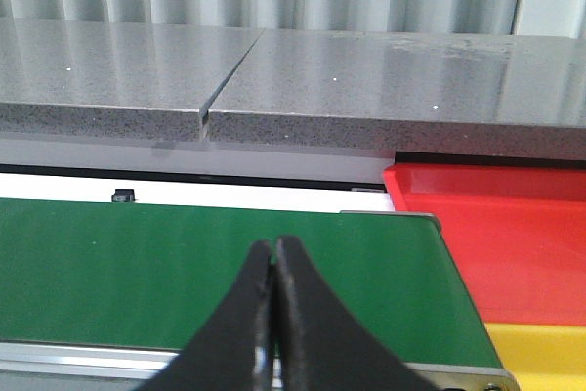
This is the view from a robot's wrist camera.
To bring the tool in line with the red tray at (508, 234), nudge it right.
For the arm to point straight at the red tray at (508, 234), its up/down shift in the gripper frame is 18.4 cm down.
